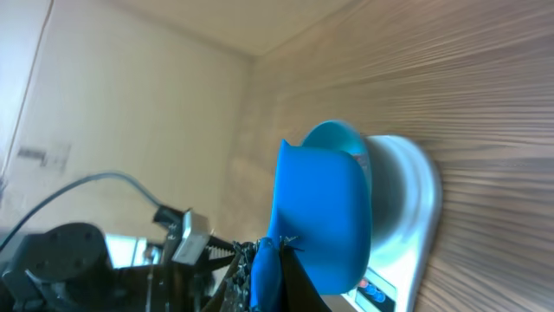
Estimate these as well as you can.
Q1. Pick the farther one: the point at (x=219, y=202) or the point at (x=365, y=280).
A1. the point at (x=219, y=202)

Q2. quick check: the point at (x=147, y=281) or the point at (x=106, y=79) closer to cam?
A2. the point at (x=147, y=281)

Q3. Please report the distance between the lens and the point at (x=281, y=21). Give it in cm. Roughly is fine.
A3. 71 centimeters

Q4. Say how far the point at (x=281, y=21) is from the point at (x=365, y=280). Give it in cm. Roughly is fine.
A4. 62 centimeters

